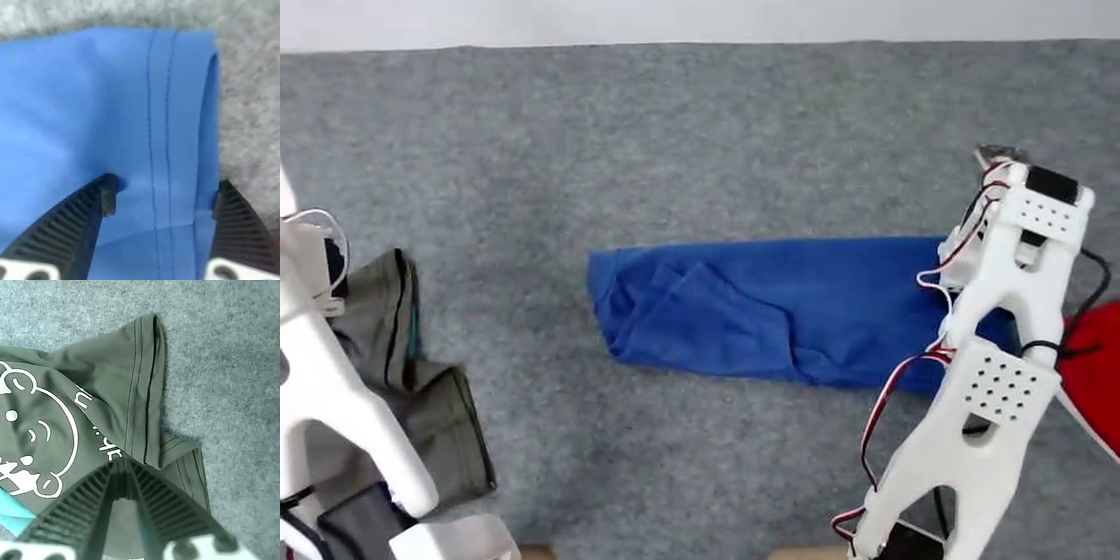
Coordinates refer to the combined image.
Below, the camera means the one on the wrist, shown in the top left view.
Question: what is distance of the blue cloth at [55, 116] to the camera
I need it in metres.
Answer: 0.097 m

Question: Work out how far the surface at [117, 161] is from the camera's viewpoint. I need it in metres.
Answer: 0.107 m

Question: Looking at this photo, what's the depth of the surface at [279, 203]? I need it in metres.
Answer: 0.118 m

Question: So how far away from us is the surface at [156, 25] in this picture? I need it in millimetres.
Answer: 85 mm

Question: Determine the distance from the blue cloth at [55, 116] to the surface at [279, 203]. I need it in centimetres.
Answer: 10.2 cm

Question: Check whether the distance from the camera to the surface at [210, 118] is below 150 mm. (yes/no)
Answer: yes

